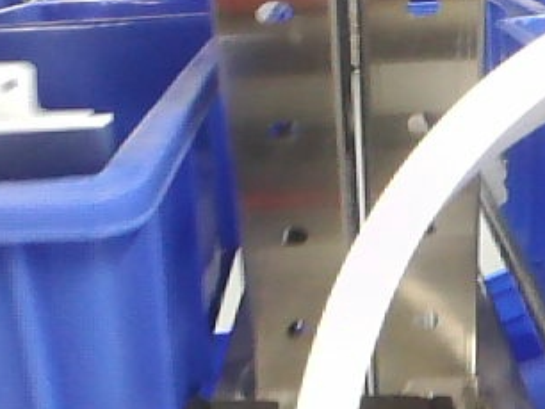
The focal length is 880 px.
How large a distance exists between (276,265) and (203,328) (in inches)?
1.99

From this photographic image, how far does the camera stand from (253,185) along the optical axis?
34.8 centimetres

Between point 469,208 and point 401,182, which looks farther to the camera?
point 469,208

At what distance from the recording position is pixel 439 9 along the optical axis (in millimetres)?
339

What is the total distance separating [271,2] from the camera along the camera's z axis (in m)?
0.341

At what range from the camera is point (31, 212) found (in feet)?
0.931

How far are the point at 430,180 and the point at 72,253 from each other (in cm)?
20.2

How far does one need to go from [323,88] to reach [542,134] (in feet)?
0.808

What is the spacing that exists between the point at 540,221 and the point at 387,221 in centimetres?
49.2

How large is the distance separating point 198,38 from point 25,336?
1.553 feet

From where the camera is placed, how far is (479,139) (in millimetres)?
112

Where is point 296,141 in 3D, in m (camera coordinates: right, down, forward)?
(0.010, -0.025, 0.349)

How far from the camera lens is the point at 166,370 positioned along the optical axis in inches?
13.42

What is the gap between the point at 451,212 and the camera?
1.343ft

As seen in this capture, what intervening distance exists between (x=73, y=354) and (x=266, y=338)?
124 mm

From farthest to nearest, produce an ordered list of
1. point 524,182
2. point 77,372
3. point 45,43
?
point 45,43 → point 524,182 → point 77,372

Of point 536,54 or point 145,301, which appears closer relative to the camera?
point 536,54

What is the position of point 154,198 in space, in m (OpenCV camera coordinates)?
(-0.040, -0.002, 0.305)

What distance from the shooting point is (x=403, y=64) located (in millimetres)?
350

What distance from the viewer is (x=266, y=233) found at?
1.186 ft

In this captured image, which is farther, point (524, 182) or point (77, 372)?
point (524, 182)

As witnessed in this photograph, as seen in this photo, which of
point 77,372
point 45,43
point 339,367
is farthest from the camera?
point 45,43

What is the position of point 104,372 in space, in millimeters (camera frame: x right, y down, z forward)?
(-58, 58, 312)
